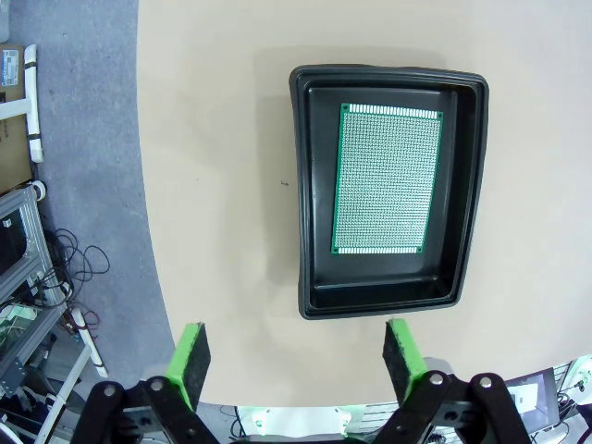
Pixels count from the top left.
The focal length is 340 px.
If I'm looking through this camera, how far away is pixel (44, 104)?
Approximately 38.4 in
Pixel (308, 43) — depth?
Approximately 8.1 in
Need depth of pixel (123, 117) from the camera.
Approximately 40.5 in
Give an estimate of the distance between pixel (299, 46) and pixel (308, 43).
Approximately 0.3 in
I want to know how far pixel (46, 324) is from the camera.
Approximately 43.1 in
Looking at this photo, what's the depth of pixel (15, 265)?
Approximately 37.2 in
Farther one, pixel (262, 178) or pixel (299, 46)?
Pixel (262, 178)
